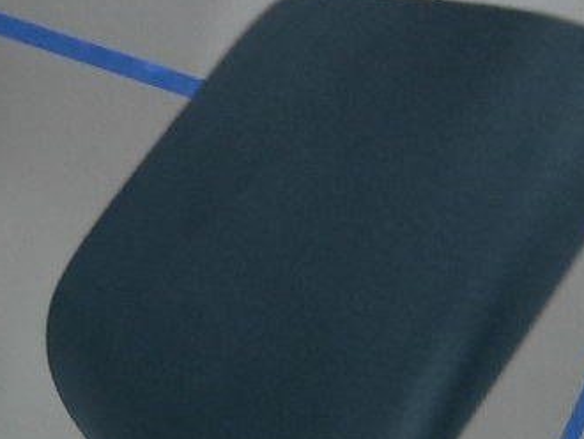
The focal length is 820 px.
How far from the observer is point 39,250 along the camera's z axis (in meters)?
0.398

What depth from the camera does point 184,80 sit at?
39.6cm

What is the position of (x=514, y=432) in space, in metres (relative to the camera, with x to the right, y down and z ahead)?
(0.118, 0.114, 0.441)

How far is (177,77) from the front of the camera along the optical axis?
1.299 ft

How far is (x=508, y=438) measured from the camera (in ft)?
1.446

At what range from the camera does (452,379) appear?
176 mm

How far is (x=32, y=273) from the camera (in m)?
0.399

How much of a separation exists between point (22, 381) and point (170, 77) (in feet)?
0.565

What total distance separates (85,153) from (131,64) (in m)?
0.048

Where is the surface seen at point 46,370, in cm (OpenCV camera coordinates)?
(-12.6, 7.8, 40.7)

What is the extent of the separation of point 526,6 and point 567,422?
0.214 meters

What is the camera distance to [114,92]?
0.393 meters

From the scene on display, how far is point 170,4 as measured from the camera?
0.392 metres

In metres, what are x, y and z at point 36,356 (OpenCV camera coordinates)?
(-0.131, 0.070, 0.405)

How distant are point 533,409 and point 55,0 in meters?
0.318

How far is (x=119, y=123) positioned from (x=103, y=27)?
45mm

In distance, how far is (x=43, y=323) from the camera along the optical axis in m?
0.403

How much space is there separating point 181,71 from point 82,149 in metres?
0.061
